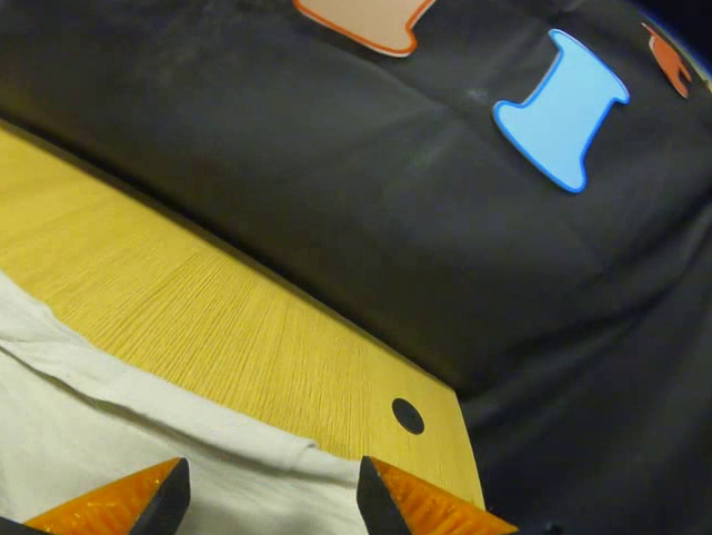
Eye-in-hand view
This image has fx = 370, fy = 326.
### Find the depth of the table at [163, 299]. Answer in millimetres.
251 mm

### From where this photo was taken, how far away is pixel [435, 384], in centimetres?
51.0 cm

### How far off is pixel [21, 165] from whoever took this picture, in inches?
9.1 in

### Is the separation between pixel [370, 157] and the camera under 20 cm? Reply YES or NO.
NO

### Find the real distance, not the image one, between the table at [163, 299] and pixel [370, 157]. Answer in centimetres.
24.0 cm

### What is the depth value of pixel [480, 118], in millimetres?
322 mm

